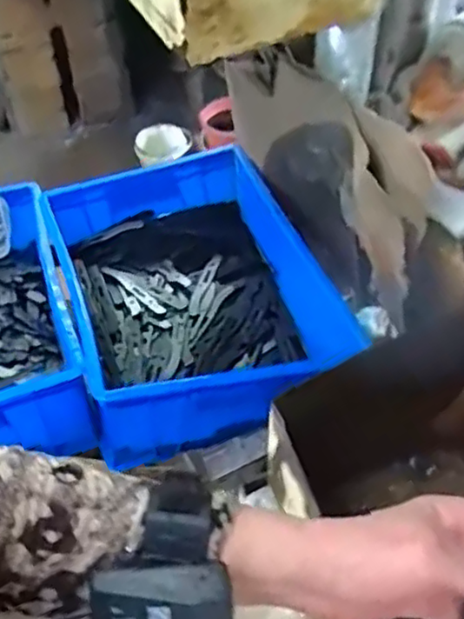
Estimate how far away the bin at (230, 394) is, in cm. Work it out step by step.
Edges: (177, 160), (245, 431)
Actual size ≈ 36.8 cm
Size in pixels = √((245 − 177)² + (431 − 160)²) = 279 px
Focal length ≈ 640 px
Depth = focal length × actual size ÷ size in pixels = 640 × 36.8 ÷ 279 = 84.4 cm
